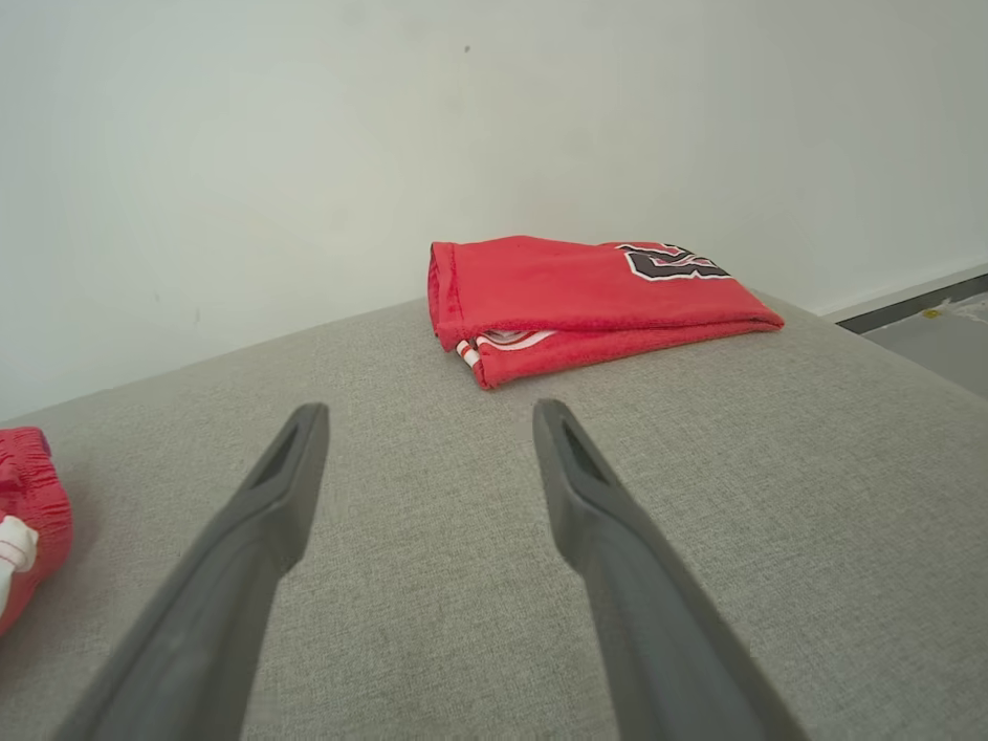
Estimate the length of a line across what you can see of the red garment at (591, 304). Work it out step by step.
Actual span ≈ 21.6 cm
Edge pixels: (430, 317), (749, 292)
Span in the image = sqrt((749 - 430)^2 + (317 - 292)^2) = 320 px
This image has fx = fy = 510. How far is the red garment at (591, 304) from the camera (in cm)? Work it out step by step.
Depth = focal length * actual span / span in the image = 510 * 21.6 / 320 = 34.4 cm
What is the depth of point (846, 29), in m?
0.613
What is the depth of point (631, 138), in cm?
62.2
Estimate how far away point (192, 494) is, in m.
0.282
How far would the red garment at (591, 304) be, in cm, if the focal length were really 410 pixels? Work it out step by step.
Depth = focal length * actual span / span in the image = 410 * 21.6 / 320 = 27.7 cm
